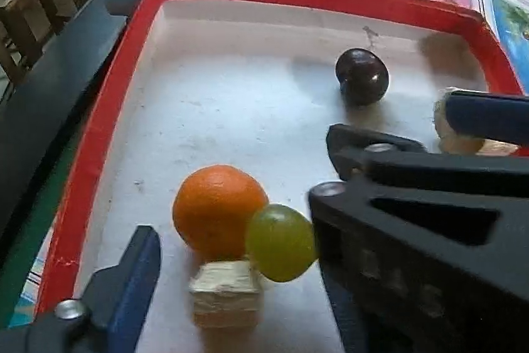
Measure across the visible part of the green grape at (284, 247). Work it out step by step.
True size ≈ 2.2 cm
Endpoints: (251, 219), (309, 268)
Size in pixels = √((309 − 251)² + (268 − 219)²) = 76 px
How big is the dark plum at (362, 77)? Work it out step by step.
True size ≈ 2.8 cm
Endpoints: (354, 48), (371, 106)
Size in pixels = √((371 − 354)² + (106 − 48)²) = 60 px
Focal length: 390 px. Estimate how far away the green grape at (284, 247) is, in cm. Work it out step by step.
Depth = focal length × true size / size in pixels = 390 × 2.2 / 76 = 11.3 cm
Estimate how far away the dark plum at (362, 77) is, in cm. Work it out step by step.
Depth = focal length × true size / size in pixels = 390 × 2.8 / 60 = 18.2 cm
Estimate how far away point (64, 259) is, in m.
0.127
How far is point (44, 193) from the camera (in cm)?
18.2
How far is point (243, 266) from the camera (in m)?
0.120
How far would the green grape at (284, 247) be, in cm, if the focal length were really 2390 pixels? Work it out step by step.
Depth = focal length × true size / size in pixels = 2390 × 2.2 / 76 = 69.2 cm
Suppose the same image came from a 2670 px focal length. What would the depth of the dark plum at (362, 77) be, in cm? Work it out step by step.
Depth = focal length × true size / size in pixels = 2670 × 2.8 / 60 = 124.6 cm
